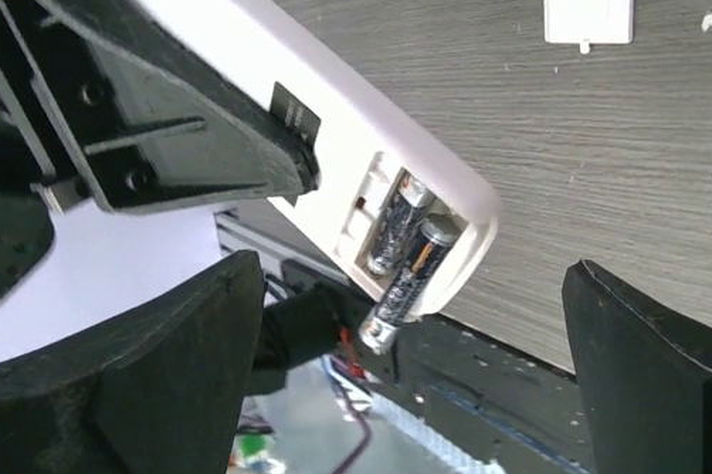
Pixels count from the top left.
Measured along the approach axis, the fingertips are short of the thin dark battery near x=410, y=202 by 0.015 metres.
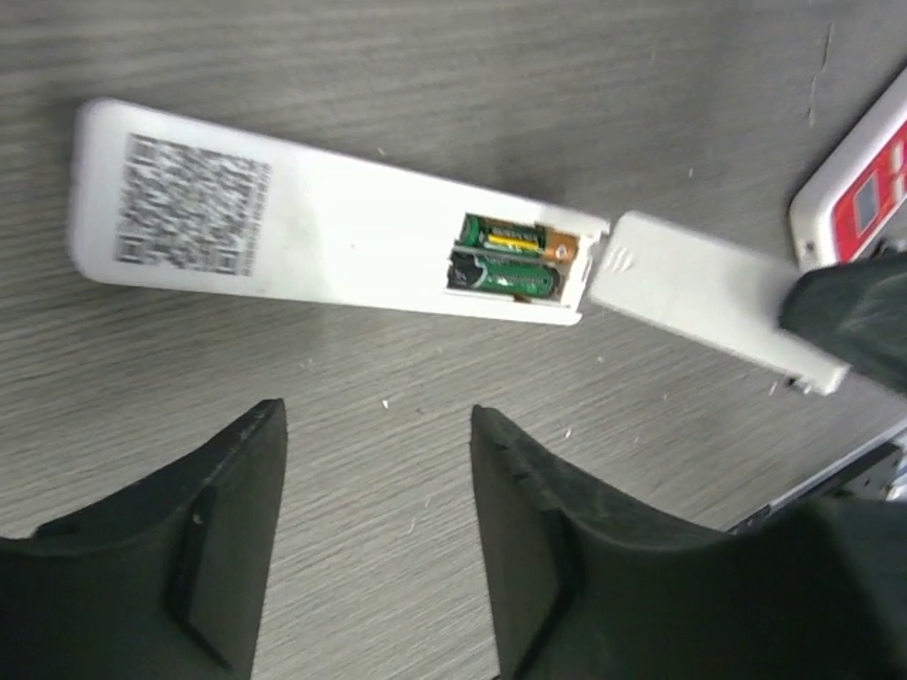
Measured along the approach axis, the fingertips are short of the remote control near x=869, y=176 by 0.148 metres.
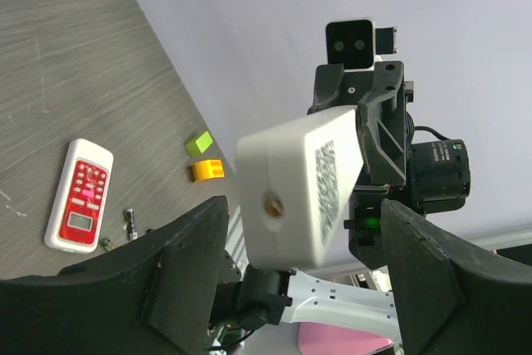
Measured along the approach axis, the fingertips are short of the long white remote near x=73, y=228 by 0.111 metres.
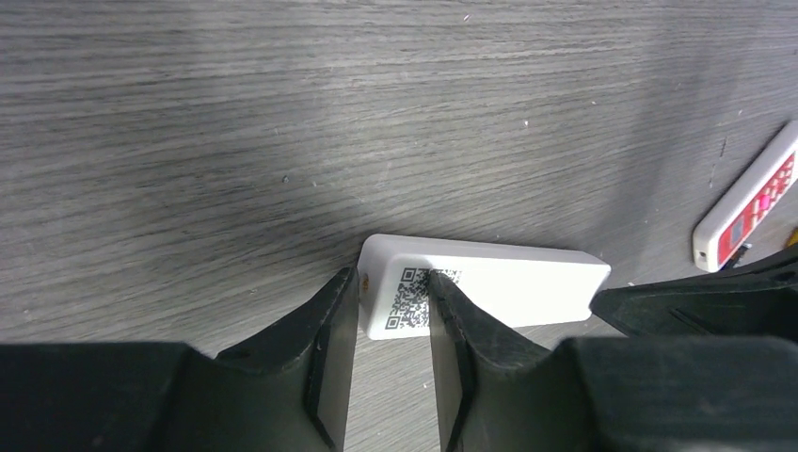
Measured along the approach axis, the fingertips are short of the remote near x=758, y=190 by 0.134 metres.
